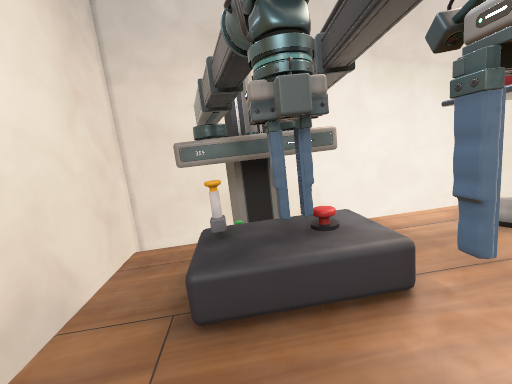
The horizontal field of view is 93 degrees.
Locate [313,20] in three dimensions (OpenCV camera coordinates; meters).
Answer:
(0.527, -1.573, 2.242)

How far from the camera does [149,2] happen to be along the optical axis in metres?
2.08

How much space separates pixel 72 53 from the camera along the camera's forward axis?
67.08 inches

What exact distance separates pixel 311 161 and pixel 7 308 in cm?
142.0

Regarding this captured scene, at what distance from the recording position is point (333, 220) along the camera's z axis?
0.29 metres

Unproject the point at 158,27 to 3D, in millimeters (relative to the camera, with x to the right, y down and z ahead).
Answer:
(-845, -1426, 2120)

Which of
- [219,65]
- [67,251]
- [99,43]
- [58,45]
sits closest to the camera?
[219,65]

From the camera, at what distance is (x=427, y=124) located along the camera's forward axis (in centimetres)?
251.1

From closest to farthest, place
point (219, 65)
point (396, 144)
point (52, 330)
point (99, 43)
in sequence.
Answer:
point (219, 65)
point (52, 330)
point (99, 43)
point (396, 144)

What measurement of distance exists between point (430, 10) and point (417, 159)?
141.3 centimetres

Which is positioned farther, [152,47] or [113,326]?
[152,47]

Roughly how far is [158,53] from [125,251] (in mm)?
1750

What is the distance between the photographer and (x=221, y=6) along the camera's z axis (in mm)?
2145

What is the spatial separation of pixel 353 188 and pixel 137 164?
2141 mm

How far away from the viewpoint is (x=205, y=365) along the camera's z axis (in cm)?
18.2

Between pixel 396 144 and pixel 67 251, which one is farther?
pixel 396 144

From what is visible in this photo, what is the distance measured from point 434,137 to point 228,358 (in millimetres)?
3089

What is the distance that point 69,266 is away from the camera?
55.30 inches

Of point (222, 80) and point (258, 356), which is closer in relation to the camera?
point (258, 356)

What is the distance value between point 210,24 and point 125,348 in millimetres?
2547

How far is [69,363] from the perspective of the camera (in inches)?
7.84

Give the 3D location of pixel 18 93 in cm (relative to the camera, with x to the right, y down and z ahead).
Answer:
(-117.4, -48.7, 120.9)

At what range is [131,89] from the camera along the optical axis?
217.3 centimetres
